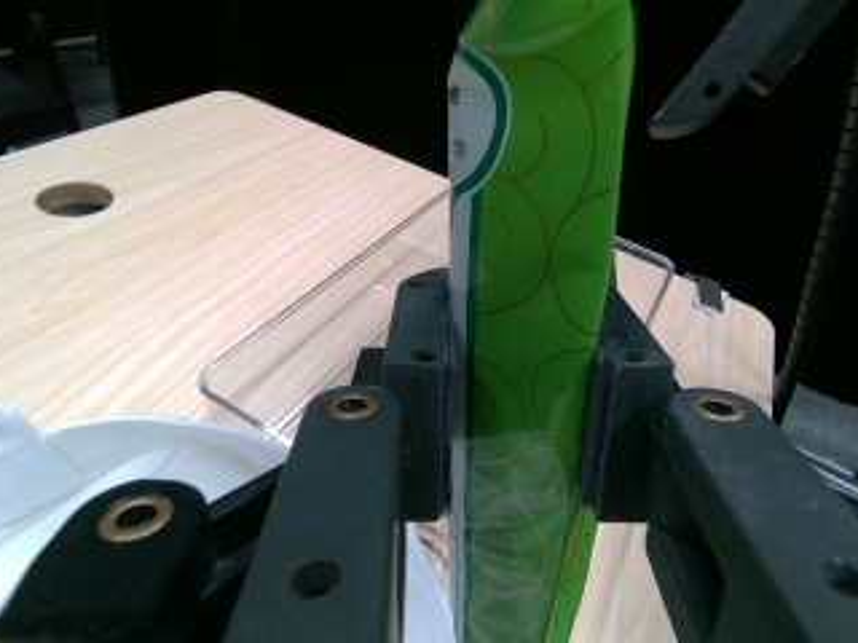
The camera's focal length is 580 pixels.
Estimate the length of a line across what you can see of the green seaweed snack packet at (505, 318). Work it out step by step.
Physical size ≈ 2.1 cm
Edges: (454, 315), (599, 325)
Size in the image = sqrt((599 - 454)^2 + (325 - 315)^2) = 145 px
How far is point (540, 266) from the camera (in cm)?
7.9
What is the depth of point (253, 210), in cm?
46.3
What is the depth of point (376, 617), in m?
0.047
